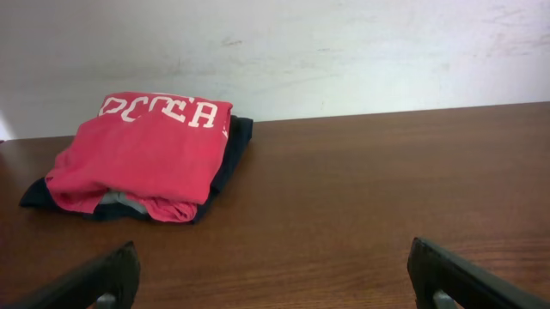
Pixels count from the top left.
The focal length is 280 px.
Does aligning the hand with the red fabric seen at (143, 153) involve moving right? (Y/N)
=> N
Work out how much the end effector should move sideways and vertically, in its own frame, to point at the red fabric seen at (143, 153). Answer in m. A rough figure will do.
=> left 0.16 m, then down 0.08 m
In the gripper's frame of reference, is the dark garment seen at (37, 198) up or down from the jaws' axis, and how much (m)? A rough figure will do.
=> down 0.15 m
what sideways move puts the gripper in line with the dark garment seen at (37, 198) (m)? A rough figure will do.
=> left 0.33 m
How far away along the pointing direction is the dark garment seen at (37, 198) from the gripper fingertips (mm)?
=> ~249 mm
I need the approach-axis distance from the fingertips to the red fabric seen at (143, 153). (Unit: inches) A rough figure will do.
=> ~9 in
